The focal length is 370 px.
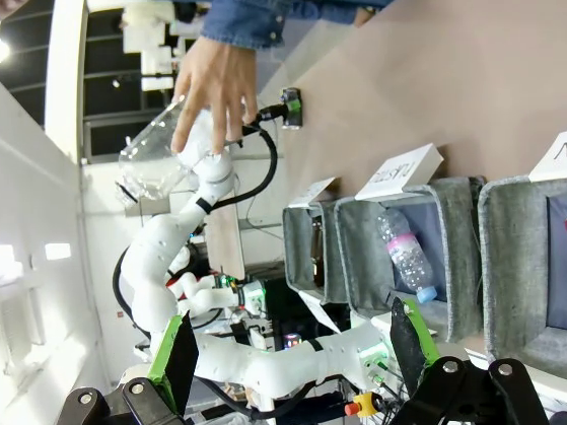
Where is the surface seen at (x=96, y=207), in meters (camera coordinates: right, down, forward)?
(-2.374, -0.089, 4.312)

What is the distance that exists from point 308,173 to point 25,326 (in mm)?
2670

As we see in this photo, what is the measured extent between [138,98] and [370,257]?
15.499ft

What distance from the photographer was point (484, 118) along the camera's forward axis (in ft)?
1.38

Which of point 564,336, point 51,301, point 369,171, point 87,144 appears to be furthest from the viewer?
point 87,144

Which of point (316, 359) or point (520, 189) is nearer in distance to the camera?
point (520, 189)

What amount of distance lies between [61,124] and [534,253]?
500.5 centimetres

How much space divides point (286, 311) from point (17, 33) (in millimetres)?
5060

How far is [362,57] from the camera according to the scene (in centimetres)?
69.0

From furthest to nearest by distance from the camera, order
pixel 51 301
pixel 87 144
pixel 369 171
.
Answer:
pixel 87 144 → pixel 51 301 → pixel 369 171

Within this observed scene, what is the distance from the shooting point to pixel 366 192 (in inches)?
21.15

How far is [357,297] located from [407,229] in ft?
0.49

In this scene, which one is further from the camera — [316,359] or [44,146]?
[44,146]

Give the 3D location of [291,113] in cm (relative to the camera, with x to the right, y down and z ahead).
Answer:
(2.2, -25.9, 94.1)

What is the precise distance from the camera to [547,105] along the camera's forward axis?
32.3 cm

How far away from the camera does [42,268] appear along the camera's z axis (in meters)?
2.89

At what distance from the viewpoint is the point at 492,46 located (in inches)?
15.04

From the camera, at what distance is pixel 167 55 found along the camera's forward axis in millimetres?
4246

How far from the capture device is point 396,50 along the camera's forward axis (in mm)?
587

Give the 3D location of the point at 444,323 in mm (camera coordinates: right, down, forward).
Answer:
(243, 162, 503)

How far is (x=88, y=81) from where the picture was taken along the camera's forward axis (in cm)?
438.6

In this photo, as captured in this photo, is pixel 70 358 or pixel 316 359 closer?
pixel 316 359

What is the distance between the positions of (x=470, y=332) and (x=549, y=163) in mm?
242
